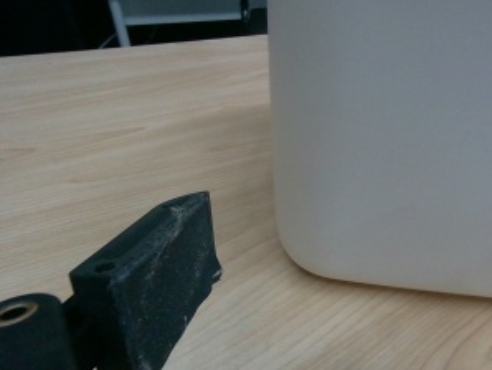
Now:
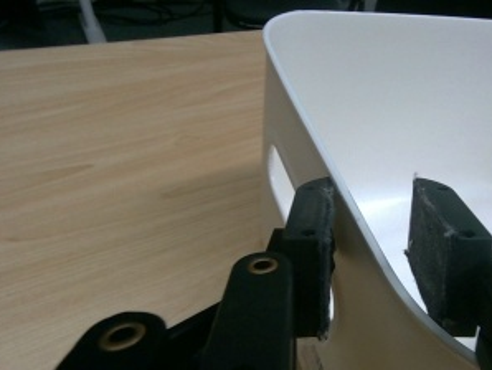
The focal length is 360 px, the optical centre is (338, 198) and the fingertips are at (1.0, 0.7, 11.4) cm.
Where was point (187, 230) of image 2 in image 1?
[234, 174]
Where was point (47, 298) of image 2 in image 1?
[105, 225]
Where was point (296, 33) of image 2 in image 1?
out of view
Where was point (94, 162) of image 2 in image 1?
[146, 125]
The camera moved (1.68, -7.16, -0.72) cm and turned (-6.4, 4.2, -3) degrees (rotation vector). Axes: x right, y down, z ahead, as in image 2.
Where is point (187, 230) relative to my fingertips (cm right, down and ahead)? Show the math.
In image 1: (234, 174)
Lens distortion: small
Corrected for the turn = (234, 174) rotated by (6.4, -4.2, 3) degrees = (205, 126)
Disparity in y = 126 - 230 = -104 px
Pixels from centre = 126 - 198 = -72 px
Depth = (focal length * move down - pixels from centre * move ahead) / disparity = (360 * (-7.16) - (-72) * (-0.72)) / (-104) = (-2577.6 - 51.84) / (-104) = -2629.44 / (-104) = 25.3 cm
Right of the camera = (x - centre x) * depth / focal length = (187 - 338) * 25.3 / 360 = -10.6 cm
Down from the camera = (y - centre y) * depth / focal length = (230 - 198) * 25.3 / 360 = 2.2 cm
Offset = (right, down, depth) - fingertips = (-10.6, 2.2, 25.3) - (1.0, 0.7, 11.4) = (-11.6, 1.5, 13.9) cm
Between the fingers? no
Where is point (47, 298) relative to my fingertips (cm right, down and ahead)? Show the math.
In image 1: (105, 225)
Lens distortion: small
Corrected for the turn = (105, 225) rotated by (6.4, -4.2, 3) degrees = (66, 172)
Disparity in y = 172 - 298 = -126 px
Pixels from centre = 172 - 198 = -26 px
Depth = (focal length * move down - pixels from centre * move ahead) / disparity = (360 * (-7.16) - (-26) * (-0.72)) / (-126) = (-2577.6 - 18.72) / (-126) = -2596.32 / (-126) = 20.6 cm
Right of the camera: about -16.9 cm
Down from the camera: about 5.7 cm
Offset = (right, down, depth) - fingertips = (-16.9, 5.7, 20.6) - (1.0, 0.7, 11.4) = (-17.9, 5.0, 9.2) cm
Between the fingers? no
